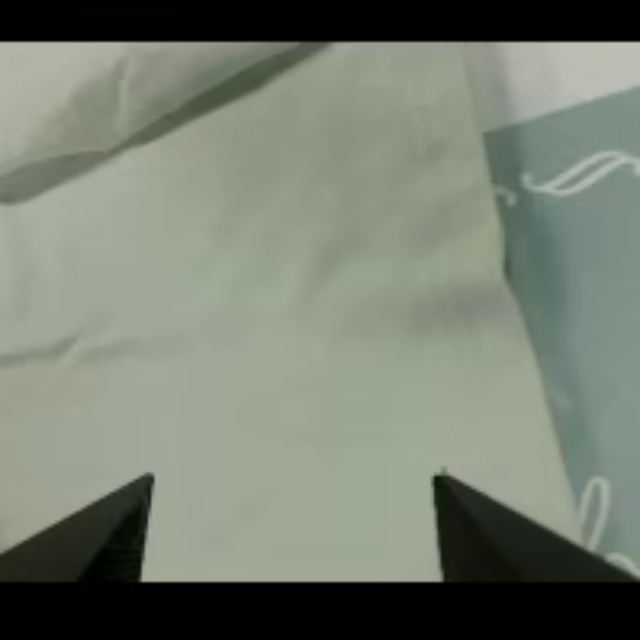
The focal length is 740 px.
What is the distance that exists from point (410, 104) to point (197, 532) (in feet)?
0.654

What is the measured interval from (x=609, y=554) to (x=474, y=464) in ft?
0.156

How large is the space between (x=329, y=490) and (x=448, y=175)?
0.124m

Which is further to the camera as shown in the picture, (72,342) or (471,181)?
(72,342)

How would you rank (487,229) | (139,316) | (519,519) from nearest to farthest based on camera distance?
(519,519)
(487,229)
(139,316)

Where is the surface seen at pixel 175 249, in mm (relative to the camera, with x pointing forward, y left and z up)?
(302, 60, 29)

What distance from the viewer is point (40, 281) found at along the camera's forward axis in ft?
1.149

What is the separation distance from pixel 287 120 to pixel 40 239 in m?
0.150

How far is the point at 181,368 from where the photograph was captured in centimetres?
31.1

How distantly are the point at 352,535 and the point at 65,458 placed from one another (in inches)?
6.41

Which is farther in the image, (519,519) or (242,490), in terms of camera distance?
(242,490)

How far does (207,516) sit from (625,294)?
0.194 m

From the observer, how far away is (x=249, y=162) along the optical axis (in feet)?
0.903

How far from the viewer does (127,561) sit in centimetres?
16.8

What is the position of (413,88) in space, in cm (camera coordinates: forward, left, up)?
(23.7, -2.9, 7.3)

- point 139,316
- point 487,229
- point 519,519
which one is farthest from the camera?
point 139,316

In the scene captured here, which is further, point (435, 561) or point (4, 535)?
point (4, 535)

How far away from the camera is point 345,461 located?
27.3 cm

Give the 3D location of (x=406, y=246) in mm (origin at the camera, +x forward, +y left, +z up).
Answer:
(247, -29, 24)

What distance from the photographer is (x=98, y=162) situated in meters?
0.317

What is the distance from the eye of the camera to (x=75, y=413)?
0.350 meters

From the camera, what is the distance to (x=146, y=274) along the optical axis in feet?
1.028

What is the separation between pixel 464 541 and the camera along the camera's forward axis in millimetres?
172
